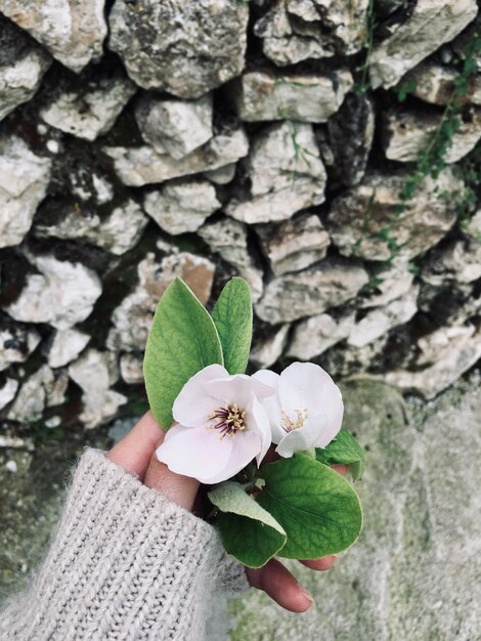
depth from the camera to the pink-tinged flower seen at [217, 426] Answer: Approximately 395 mm.
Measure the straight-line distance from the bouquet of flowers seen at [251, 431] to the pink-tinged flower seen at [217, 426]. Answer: My estimate is 18 mm.
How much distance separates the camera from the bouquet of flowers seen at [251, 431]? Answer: I'd estimate 383 mm.
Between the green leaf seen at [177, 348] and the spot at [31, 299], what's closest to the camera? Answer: The green leaf seen at [177, 348] is the nearer one.
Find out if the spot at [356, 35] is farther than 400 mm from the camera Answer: yes
